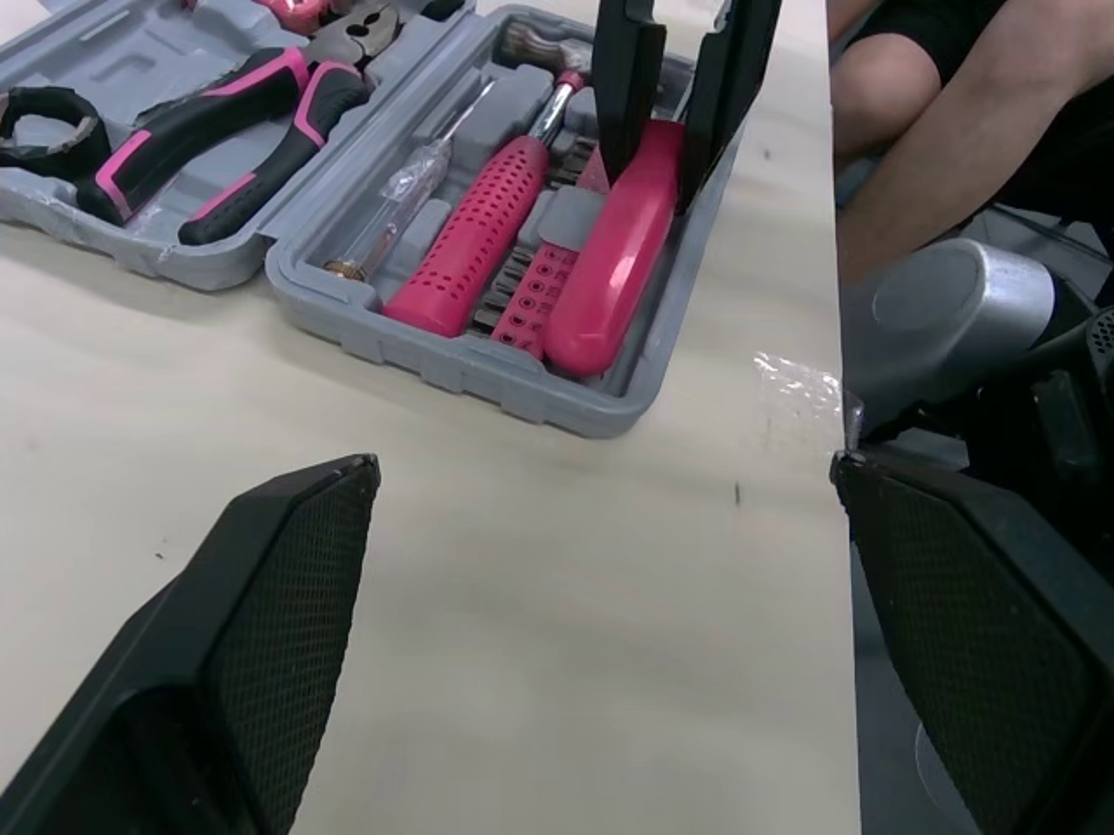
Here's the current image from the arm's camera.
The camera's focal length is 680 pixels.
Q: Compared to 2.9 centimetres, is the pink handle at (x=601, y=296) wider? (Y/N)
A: N
